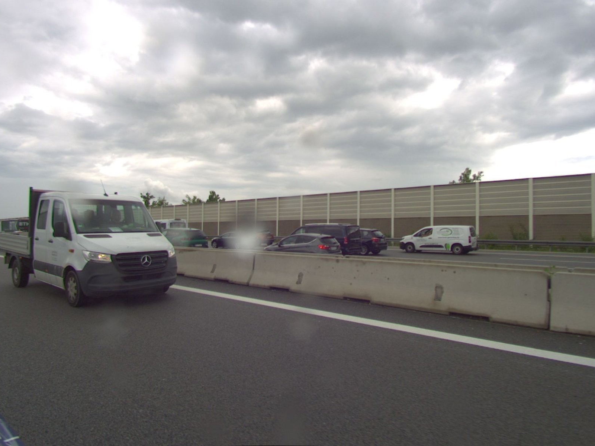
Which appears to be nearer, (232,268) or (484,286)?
(484,286)

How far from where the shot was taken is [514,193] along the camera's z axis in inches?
1295

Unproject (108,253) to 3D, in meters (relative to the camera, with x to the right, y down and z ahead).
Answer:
(-4.81, 0.75, 9.16)

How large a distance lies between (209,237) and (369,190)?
2326 cm

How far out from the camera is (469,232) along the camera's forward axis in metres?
23.1

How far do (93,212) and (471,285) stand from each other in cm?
950

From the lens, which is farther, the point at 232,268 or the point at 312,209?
the point at 312,209

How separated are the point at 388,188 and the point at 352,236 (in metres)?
21.7

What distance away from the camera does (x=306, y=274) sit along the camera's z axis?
326 inches

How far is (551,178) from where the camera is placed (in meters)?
31.4

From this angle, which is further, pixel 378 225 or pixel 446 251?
pixel 378 225

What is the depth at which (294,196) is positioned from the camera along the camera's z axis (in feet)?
156

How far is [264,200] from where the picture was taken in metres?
50.8

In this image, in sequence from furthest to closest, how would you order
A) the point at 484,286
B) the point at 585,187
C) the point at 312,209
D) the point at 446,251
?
1. the point at 312,209
2. the point at 585,187
3. the point at 446,251
4. the point at 484,286

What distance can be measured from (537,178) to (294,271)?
31.1m

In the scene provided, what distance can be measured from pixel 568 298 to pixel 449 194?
1287 inches

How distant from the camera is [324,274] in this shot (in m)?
7.86

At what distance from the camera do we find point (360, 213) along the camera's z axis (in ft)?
137

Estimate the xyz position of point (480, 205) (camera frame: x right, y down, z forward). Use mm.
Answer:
(16361, -1539, 34332)

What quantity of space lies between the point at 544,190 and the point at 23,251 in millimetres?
35465

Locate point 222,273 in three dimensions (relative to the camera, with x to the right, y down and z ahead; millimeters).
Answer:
(-1996, 1313, 9801)

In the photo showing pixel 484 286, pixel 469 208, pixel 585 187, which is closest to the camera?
pixel 484 286

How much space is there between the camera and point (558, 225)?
30848 mm
